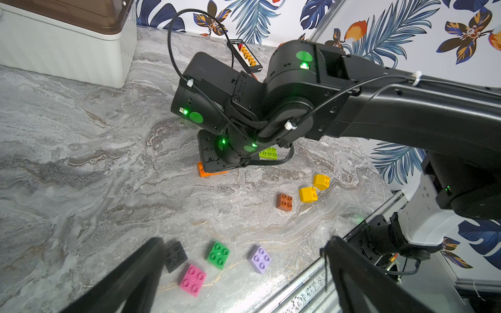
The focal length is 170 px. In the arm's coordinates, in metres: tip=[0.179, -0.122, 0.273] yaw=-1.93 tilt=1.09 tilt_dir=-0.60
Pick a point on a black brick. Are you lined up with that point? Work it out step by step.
Black brick: at (175, 256)
Going straight down, the gripper lands at: (185, 260)
Offset right in the image ~ -0.016 m
Offset up in the image ~ 0.006 m
Image right, in the arm's axes = (cos(yaw), sin(yaw)) = (cos(-1.93), sin(-1.93)) = (-0.352, -0.936)
Image up, in the arm's axes = (-sin(yaw), cos(yaw)) = (0.936, -0.352)
Move = offset right * image right + offset up * image up = -0.016 * (-0.352, -0.936) + 0.006 * (0.936, -0.352) = (0.011, 0.013) m
Goal = tip + move = (0.179, -0.122) + (0.011, 0.013) = (0.190, -0.109) m
Distance to move = sqrt(0.011**2 + 0.013**2) = 0.017 m
Lined up (within 0.02 m)? 0.017 < 0.02, so yes
